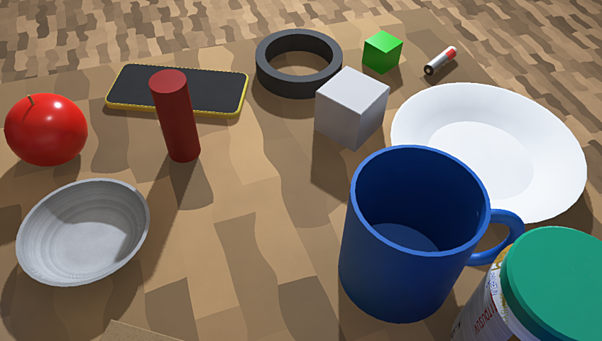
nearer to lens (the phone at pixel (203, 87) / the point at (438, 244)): The point at (438, 244).
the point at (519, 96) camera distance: 49.1 cm.
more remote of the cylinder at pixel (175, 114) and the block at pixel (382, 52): The block.
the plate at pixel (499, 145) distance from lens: 47.3 cm.
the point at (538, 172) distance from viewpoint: 44.9 cm.
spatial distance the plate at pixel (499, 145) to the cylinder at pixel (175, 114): 31.2 cm.
